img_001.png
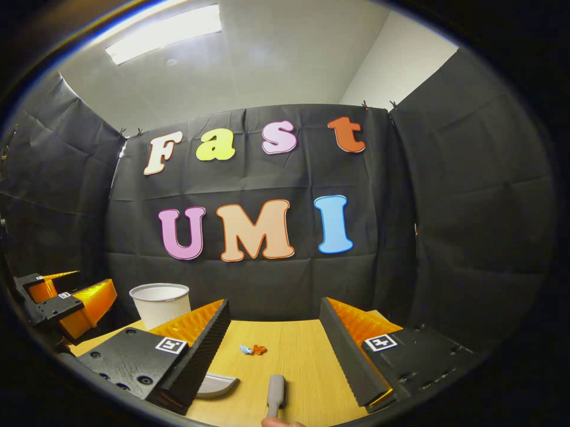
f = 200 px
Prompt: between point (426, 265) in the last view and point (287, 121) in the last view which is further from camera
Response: Comparing how far point (426, 265) in the last view and point (287, 121) in the last view are from the camera, the farther is point (287, 121) in the last view.

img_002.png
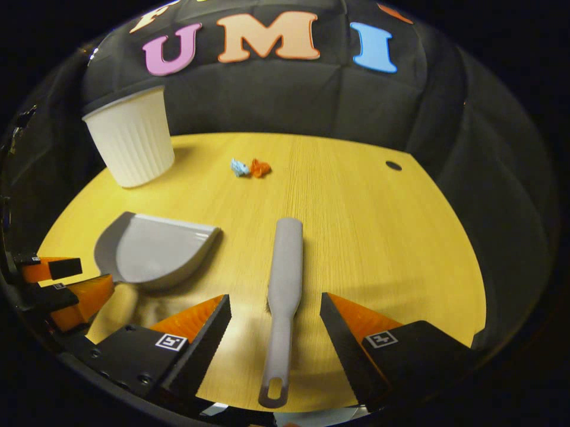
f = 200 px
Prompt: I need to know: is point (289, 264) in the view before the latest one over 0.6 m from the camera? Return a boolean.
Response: true

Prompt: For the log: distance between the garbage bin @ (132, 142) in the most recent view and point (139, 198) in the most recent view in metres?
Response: The real-world distance between the garbage bin @ (132, 142) in the most recent view and point (139, 198) in the most recent view is approximately 0.156 m.

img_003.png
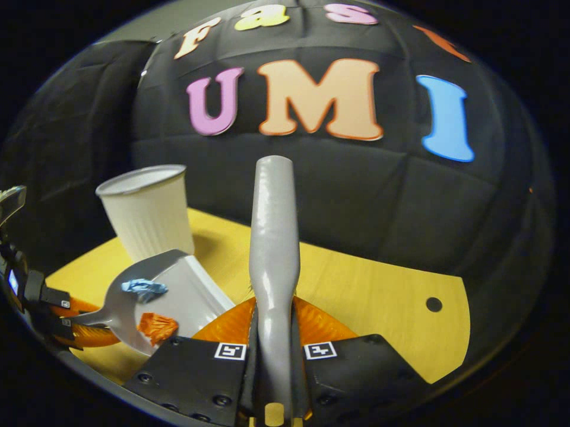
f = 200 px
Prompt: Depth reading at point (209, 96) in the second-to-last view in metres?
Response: Point (209, 96) in the second-to-last view appears at a camera distance of 0.551 m.

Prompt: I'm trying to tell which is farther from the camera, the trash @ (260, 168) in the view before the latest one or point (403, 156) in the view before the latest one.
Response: Out of the trash @ (260, 168) in the view before the latest one and point (403, 156) in the view before the latest one, the one further from the camera is point (403, 156) in the view before the latest one.

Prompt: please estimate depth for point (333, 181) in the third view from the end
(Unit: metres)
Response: Point (333, 181) in the third view from the end has a depth from the camera of 0.982 m.

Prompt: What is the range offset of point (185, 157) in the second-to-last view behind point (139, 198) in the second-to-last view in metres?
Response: Taking point (139, 198) in the second-to-last view as the reference, point (185, 157) in the second-to-last view is farther away by 0.135 m.

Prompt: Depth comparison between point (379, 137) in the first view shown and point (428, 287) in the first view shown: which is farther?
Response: Of point (379, 137) in the first view shown and point (428, 287) in the first view shown, the more distant from the viewpoint is point (379, 137) in the first view shown.

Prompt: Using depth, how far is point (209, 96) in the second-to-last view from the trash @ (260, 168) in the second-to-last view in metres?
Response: The Euclidean distance from point (209, 96) in the second-to-last view to the trash @ (260, 168) in the second-to-last view measures 0.467 m.

